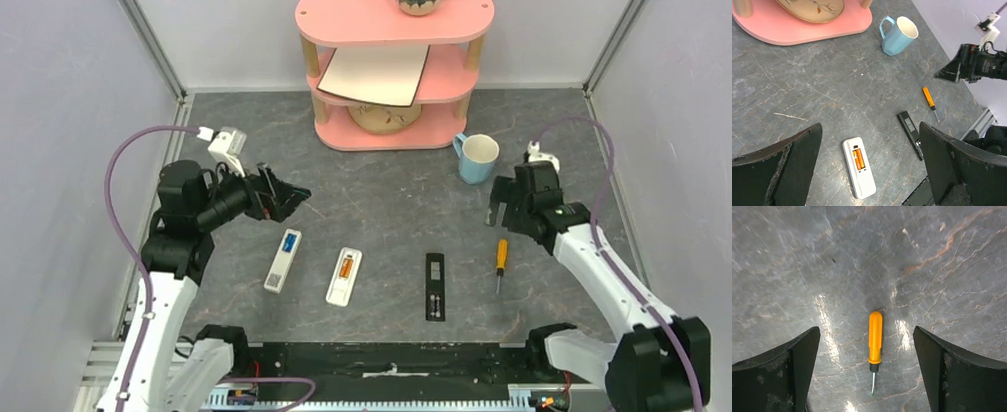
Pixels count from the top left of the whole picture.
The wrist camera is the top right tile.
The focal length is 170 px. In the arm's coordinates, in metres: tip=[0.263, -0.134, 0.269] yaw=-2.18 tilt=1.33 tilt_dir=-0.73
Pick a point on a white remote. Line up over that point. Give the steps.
White remote: pixel (859, 173)
Where the gripper would land: (816, 158)
Gap right in the image ≈ 0.093 m
Gap up in the image ≈ -0.028 m
Image right, in the arm's axes = (cos(yaw), sin(yaw)) = (cos(-2.18), sin(-2.18)) = (-0.572, -0.820)
Image up, in the arm's axes = (-sin(yaw), cos(yaw)) = (0.820, -0.572)
Move = gap right * image right + gap up * image up = 0.093 * (-0.572, -0.820) + (-0.028) * (0.820, -0.572) = (-0.076, -0.060) m
Target = tip + move = (0.263, -0.134) + (-0.076, -0.060) = (0.187, -0.194) m
Distance to move = sqrt((-0.076)^2 + (-0.060)^2) = 0.097 m
Lined up before the move (within 0.02 m)? 0.097 >= 0.02, so no
